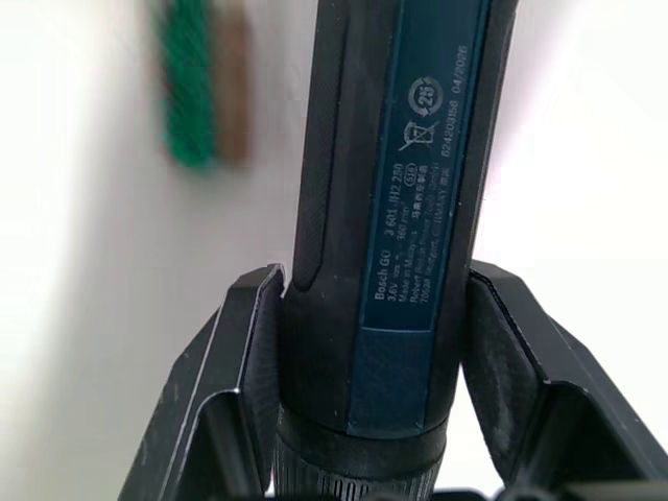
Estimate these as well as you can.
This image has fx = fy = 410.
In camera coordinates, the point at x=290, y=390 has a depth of 8.0cm.
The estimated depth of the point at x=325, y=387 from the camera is 7.6cm.
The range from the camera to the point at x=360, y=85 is 6.5cm.
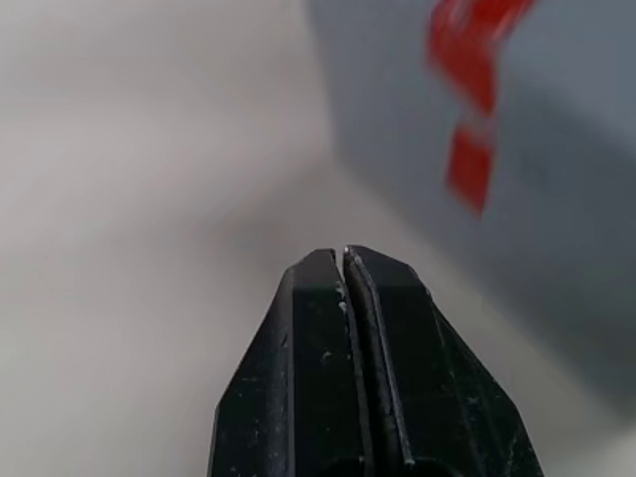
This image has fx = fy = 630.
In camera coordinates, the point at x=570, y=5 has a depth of 7.5cm.
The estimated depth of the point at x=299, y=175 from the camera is 12.9cm.
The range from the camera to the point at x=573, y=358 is 10.6cm.
